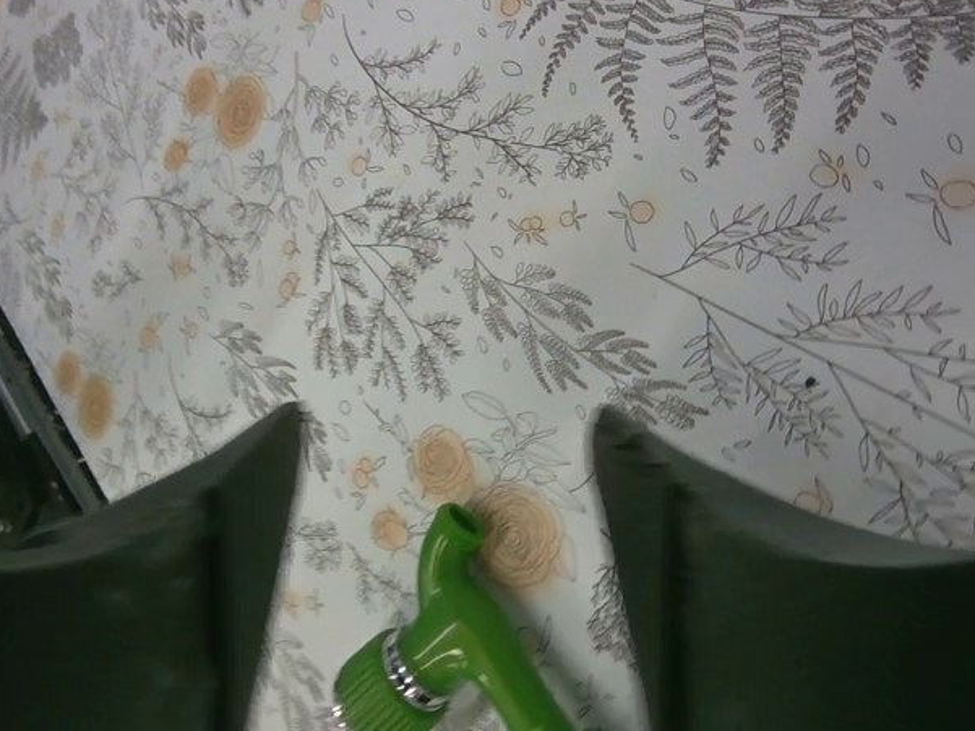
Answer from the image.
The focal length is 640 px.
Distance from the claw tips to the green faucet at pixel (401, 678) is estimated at 12 cm.
